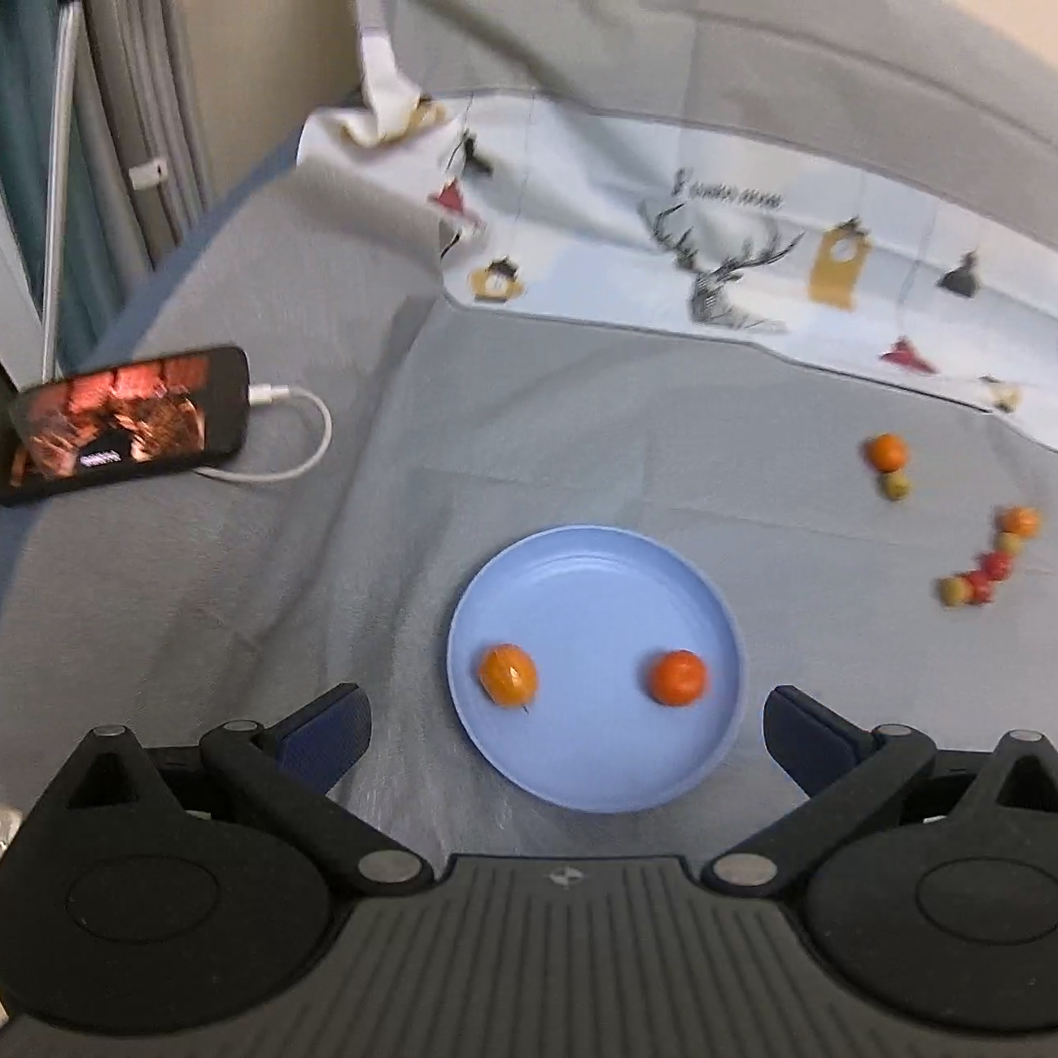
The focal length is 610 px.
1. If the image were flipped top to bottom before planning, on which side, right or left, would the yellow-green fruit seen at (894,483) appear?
right
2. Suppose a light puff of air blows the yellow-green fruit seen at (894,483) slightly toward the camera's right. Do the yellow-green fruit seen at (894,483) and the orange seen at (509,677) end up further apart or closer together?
further apart
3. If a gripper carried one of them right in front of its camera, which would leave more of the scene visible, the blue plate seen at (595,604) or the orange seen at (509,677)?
the orange
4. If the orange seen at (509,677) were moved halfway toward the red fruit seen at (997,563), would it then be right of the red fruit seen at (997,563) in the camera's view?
no
